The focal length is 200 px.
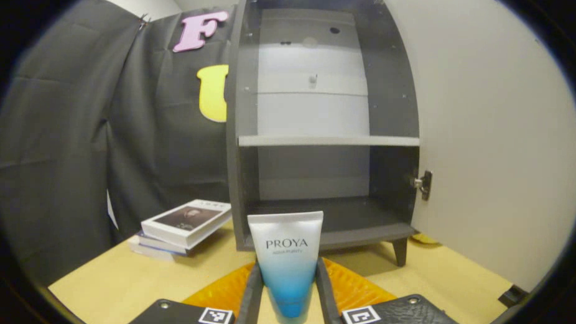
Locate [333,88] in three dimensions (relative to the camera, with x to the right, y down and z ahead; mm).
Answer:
(150, -278, 609)

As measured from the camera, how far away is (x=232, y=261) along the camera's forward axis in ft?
1.51

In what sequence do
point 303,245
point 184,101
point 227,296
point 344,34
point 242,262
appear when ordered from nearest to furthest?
point 227,296
point 303,245
point 242,262
point 344,34
point 184,101

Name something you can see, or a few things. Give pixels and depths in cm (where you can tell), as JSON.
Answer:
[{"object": "table", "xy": [109, 288]}, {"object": "cabinet", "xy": [325, 107], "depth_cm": 61.2}]

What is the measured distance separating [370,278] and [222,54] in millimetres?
1143

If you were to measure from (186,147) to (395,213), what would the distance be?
850 millimetres

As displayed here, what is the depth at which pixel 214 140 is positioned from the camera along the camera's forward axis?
0.82 metres

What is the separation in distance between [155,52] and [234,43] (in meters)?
0.90

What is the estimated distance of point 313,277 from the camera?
0.414 feet

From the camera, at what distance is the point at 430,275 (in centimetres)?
30.8

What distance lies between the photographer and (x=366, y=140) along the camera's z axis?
317 millimetres

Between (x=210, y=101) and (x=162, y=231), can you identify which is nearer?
(x=162, y=231)

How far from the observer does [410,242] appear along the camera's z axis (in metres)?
0.48

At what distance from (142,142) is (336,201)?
91.1 centimetres

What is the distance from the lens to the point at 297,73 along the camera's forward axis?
0.60 metres

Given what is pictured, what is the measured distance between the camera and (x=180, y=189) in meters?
0.83

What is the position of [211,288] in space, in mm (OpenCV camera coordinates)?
(-47, 88, 92)

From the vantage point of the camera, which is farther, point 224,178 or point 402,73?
point 224,178
